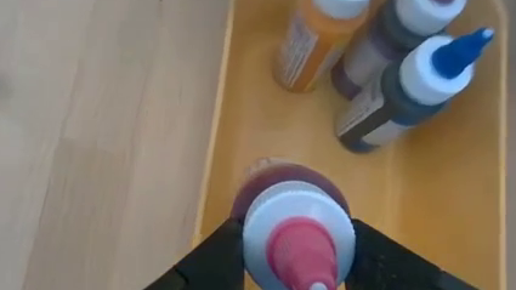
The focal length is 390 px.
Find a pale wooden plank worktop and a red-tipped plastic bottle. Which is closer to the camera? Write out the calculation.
Pale wooden plank worktop: at (46, 145), depth ≈ 23.8 cm
Red-tipped plastic bottle: at (298, 240), depth ≈ 8.6 cm
Compare the depths: 8.6 < 23.8
Closer to the camera: red-tipped plastic bottle
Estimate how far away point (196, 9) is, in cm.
26.9
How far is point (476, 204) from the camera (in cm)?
19.3
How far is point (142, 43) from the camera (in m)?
0.259
